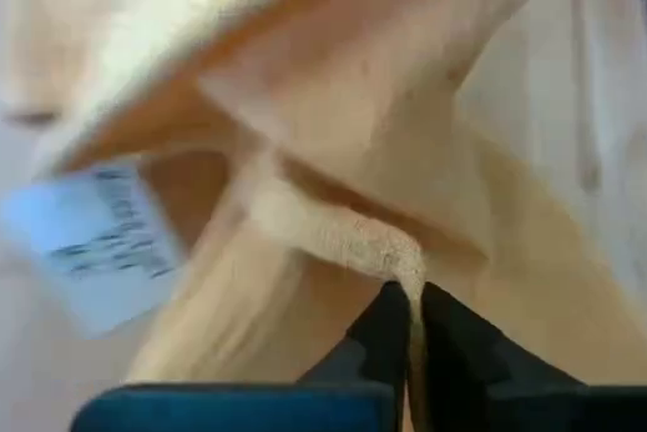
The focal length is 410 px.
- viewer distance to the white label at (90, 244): 150 millimetres.
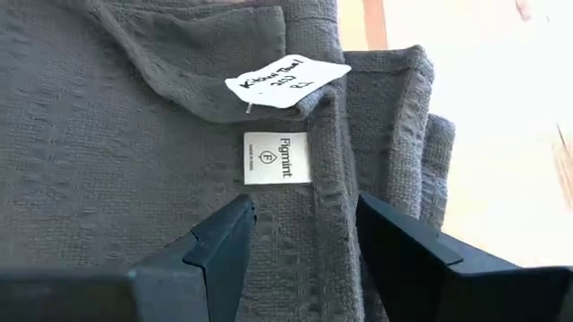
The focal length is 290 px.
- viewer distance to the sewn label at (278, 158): 153 millimetres.
